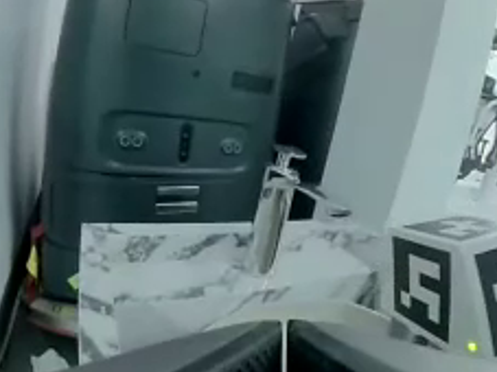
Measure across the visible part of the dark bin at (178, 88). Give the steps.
Actual size ~ 53.6 cm
Opposite edges: (51, 91), (278, 110)
Apparent size = sqrt((278 - 51)**2 + (110 - 91)**2) = 228 px
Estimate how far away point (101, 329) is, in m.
0.226
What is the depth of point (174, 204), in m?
0.753
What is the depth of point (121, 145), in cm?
66.2
